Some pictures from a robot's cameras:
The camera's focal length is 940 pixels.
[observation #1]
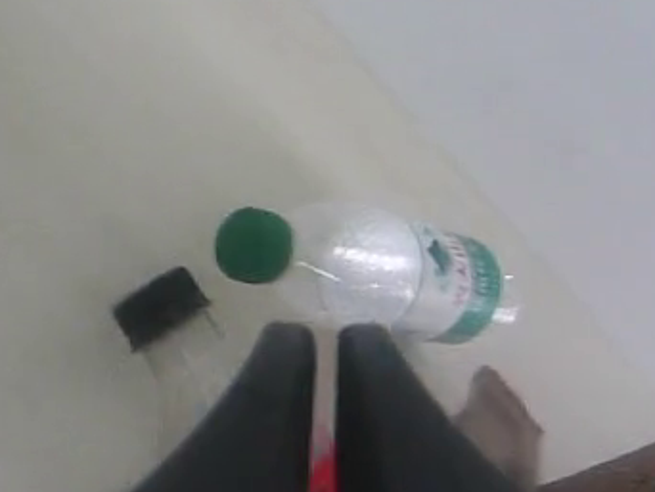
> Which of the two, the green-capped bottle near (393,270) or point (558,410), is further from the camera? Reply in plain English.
It would be point (558,410).
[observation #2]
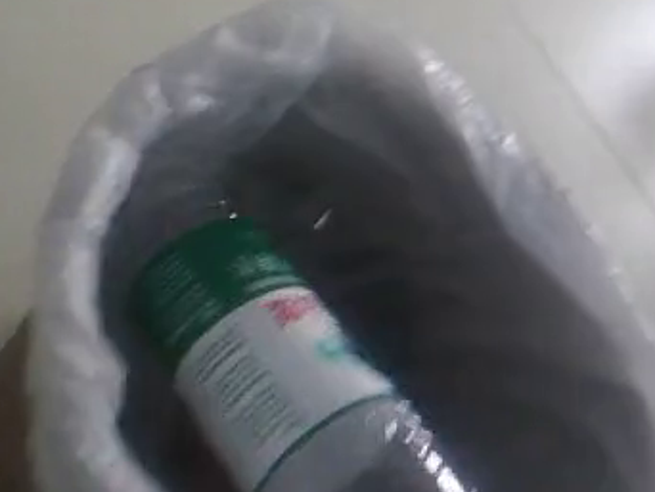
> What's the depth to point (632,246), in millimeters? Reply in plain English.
That's 557 millimetres.
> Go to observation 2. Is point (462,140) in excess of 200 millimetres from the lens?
Yes.
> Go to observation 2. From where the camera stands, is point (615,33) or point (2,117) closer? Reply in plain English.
Looks like point (2,117).
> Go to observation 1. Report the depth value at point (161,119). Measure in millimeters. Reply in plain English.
425 millimetres.
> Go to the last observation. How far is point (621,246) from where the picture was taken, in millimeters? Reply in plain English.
Point (621,246) sits about 553 millimetres away.
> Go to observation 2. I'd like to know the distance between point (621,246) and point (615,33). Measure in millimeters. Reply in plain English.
Straight line: 176 millimetres.
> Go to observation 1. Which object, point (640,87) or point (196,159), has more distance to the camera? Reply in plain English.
Point (640,87) is deeper.
